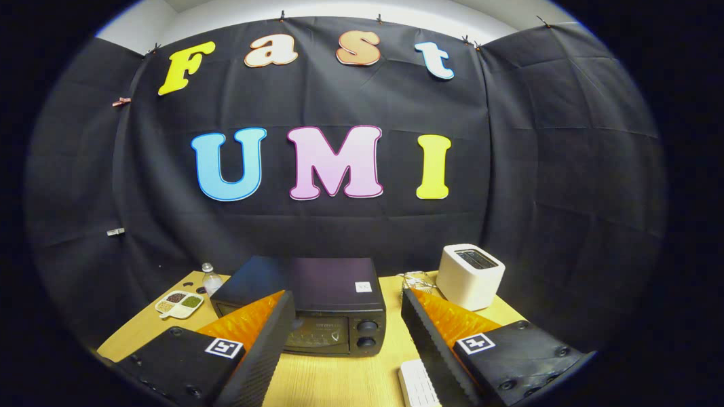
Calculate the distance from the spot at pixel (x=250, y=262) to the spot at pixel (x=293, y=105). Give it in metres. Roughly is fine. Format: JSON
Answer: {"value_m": 0.65}
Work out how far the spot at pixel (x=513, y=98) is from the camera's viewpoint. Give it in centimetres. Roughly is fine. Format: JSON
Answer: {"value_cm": 81}
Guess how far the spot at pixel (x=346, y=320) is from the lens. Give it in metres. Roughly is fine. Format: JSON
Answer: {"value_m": 0.33}
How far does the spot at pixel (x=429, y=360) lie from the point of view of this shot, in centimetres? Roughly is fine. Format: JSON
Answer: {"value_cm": 8}
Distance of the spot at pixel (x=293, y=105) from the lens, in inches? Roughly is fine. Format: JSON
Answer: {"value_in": 29}
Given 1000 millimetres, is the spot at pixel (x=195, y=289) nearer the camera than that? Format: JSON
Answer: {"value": true}
